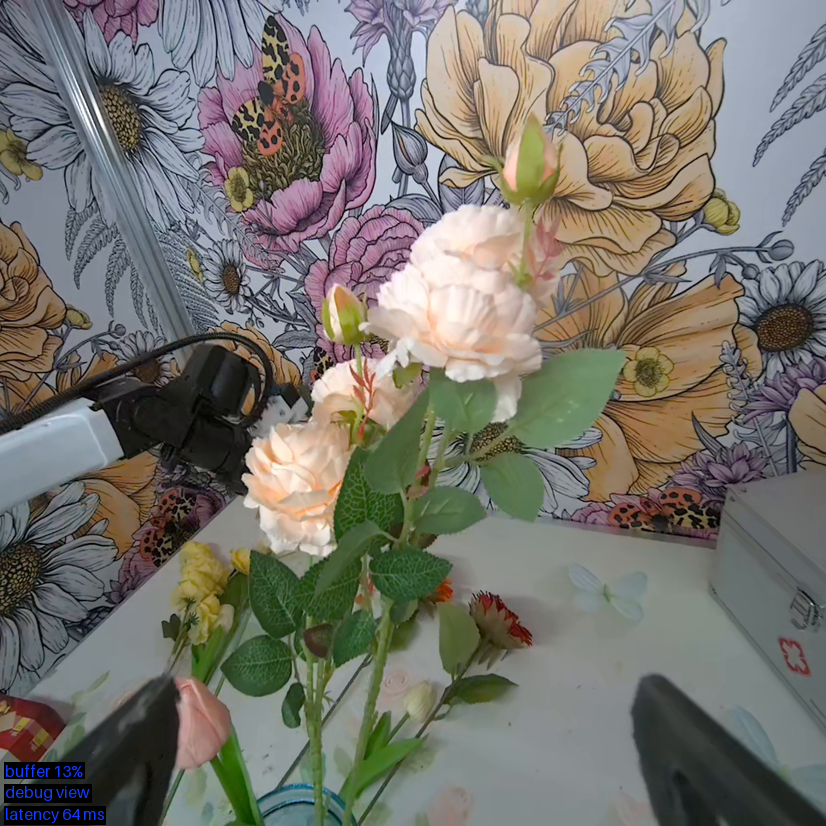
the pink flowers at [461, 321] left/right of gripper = right
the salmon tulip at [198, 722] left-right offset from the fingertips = left by 11.4 cm
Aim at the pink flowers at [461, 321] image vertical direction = up
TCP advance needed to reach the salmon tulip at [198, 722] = 9.7 cm
